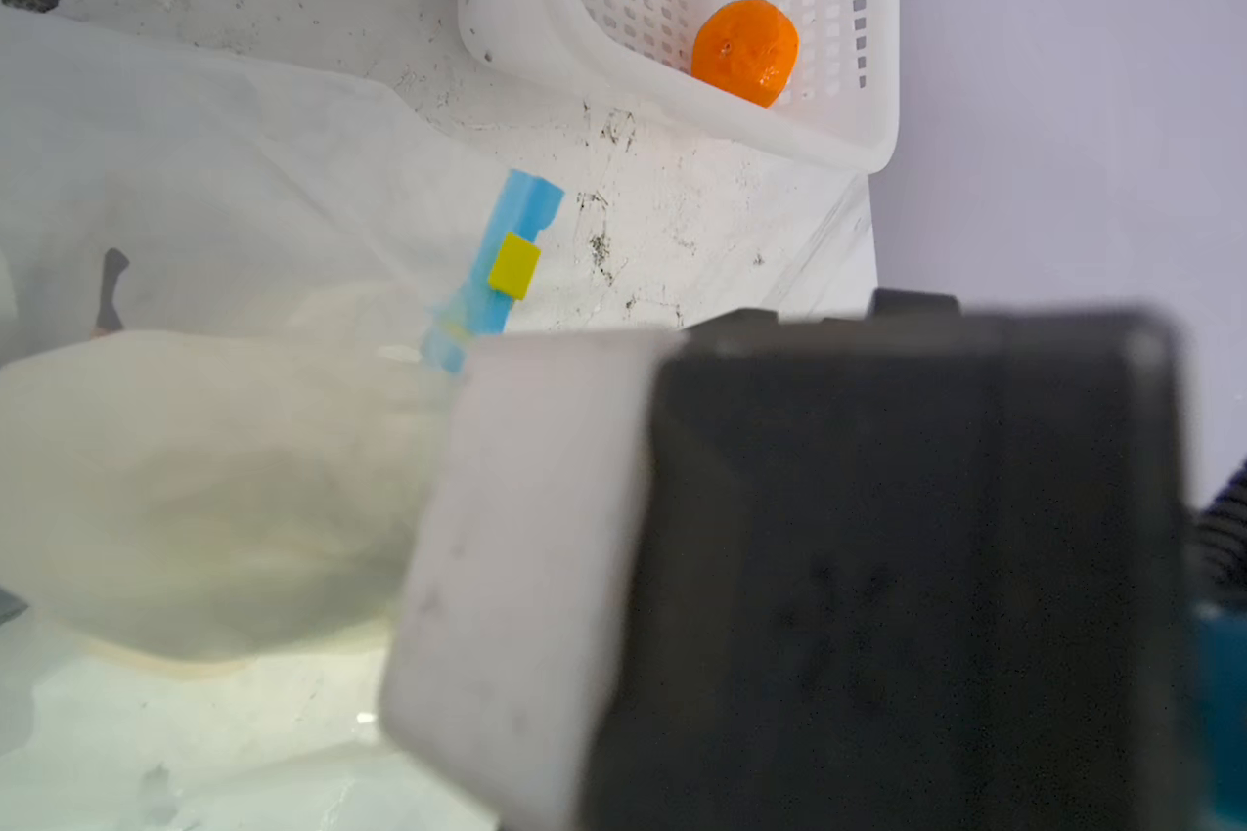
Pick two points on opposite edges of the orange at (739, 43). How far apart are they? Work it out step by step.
True span: about 5.5 cm
Opposite edges: (702, 27), (793, 66)
Span in the image = sqrt((793 - 702)^2 + (66 - 27)^2) = 99 px
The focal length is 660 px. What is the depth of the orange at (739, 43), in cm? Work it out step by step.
Distance = focal length * true span / span in the image = 660 * 5.5 / 99 = 36.7 cm
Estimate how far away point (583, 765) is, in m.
0.053
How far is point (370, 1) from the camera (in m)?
0.269
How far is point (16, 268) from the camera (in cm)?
19.3
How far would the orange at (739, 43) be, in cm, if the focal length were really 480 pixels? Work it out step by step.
Distance = focal length * true span / span in the image = 480 * 5.5 / 99 = 26.7 cm
